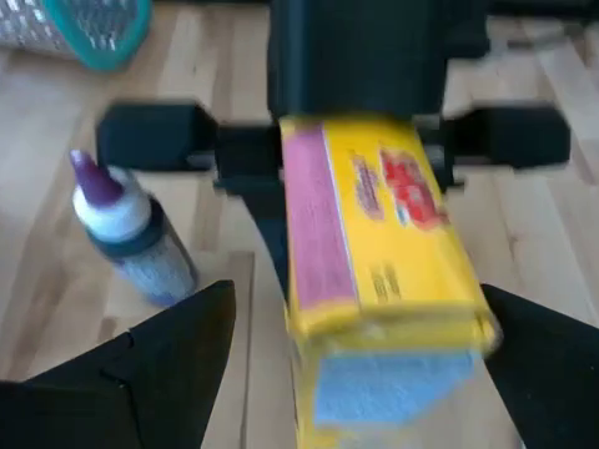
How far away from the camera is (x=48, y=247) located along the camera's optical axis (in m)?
0.264

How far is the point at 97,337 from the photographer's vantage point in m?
0.236

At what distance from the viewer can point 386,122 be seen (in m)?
0.110

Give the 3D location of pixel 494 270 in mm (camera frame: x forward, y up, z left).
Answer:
(265, -31, -132)

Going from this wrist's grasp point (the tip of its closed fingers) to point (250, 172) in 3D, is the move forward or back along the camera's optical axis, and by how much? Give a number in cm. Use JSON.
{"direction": "forward", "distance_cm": 5.4}

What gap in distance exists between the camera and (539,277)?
26.3 centimetres

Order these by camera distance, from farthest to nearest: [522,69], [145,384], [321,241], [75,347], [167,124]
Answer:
[522,69] > [75,347] > [167,124] > [321,241] > [145,384]

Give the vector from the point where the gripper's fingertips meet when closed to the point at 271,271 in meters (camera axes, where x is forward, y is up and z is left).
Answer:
(0.152, -0.010, 0.033)

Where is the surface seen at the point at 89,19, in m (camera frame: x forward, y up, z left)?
(0.312, 0.155, 0.159)

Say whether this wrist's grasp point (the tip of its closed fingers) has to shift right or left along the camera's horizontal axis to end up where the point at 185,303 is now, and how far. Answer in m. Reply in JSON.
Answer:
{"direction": "left", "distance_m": 0.041}

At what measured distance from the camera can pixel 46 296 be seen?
0.248 metres

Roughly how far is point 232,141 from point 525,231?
22.6cm

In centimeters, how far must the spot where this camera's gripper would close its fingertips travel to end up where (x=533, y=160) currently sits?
10.6

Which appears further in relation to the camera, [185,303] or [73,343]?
[73,343]

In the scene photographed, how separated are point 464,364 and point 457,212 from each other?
0.222 metres

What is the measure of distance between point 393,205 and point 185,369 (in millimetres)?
55

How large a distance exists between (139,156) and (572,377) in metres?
0.154

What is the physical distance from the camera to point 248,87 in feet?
1.139

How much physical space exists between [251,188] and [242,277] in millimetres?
111

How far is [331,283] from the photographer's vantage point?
80 millimetres

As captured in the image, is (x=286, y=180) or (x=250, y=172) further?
(x=250, y=172)

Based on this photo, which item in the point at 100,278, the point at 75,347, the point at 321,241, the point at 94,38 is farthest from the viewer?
the point at 94,38

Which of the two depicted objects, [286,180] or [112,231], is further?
[112,231]

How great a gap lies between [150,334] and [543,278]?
268 millimetres

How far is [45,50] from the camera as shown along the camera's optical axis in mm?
330

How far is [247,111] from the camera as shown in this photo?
333mm

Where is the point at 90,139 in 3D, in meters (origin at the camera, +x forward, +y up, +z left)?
(0.312, 0.064, 0.157)
